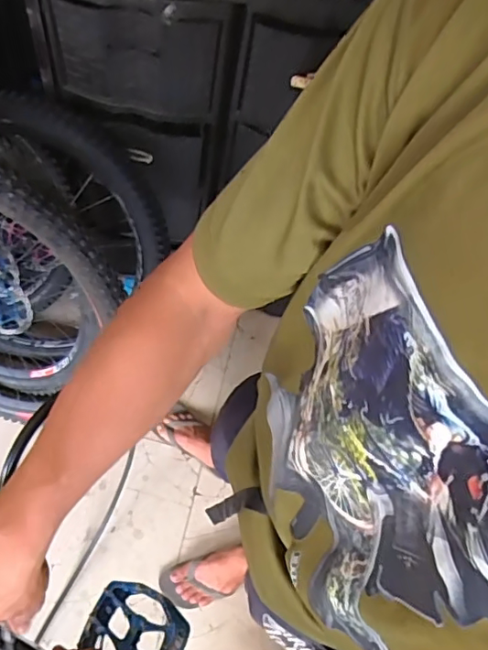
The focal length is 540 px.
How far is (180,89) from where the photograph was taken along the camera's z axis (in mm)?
1063

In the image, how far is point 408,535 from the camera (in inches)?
12.15

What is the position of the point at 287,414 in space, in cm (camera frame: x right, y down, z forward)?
(3.0, 7.5, 44.1)

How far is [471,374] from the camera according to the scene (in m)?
0.242

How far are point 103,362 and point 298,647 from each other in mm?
484

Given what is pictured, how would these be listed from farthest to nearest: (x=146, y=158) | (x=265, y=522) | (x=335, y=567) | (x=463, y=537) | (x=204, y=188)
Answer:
(x=204, y=188) > (x=146, y=158) > (x=265, y=522) > (x=335, y=567) > (x=463, y=537)

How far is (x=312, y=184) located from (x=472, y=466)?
0.512 feet

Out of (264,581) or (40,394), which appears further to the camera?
(40,394)

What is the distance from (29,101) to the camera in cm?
100.6

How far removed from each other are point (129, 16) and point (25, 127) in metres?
0.284

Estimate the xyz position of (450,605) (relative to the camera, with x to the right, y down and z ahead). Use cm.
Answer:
(9.4, 13.4, 26.4)

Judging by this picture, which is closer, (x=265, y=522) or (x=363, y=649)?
(x=363, y=649)

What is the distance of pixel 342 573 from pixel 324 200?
235 mm

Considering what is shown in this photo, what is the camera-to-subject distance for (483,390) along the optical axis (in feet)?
0.788

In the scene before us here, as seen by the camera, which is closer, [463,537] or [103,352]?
[463,537]

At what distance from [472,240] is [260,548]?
374mm

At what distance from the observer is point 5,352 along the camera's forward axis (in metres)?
1.401

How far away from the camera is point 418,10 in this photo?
24.8cm

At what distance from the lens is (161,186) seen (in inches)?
48.93

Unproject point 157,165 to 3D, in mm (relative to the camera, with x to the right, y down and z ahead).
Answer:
(-199, -332, 1181)

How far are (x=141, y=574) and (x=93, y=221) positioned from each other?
0.886 meters

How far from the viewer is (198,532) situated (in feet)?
4.293

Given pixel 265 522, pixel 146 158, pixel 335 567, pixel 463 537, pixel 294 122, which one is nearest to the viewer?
pixel 463 537
